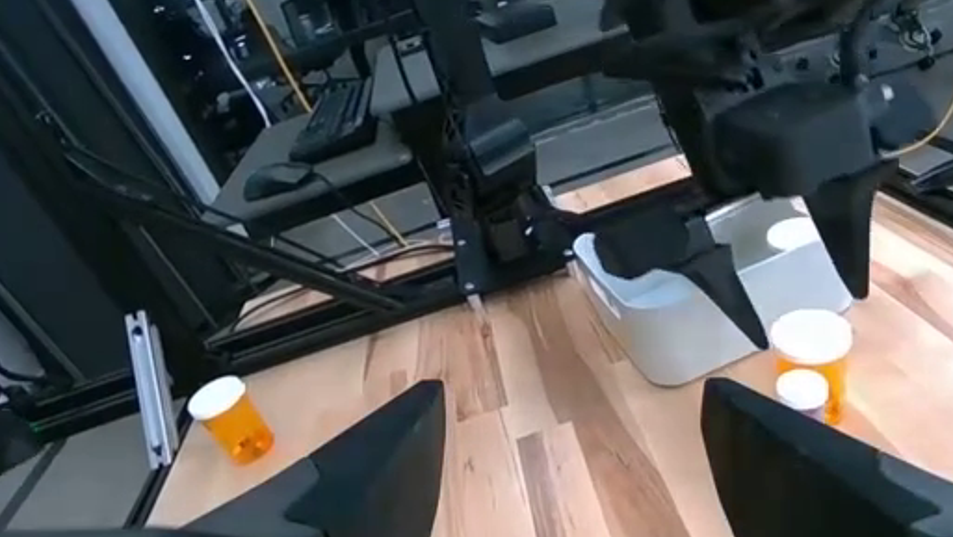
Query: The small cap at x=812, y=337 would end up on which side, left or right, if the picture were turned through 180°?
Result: Left.
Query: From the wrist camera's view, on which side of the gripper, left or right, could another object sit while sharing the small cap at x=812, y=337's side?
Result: Right.
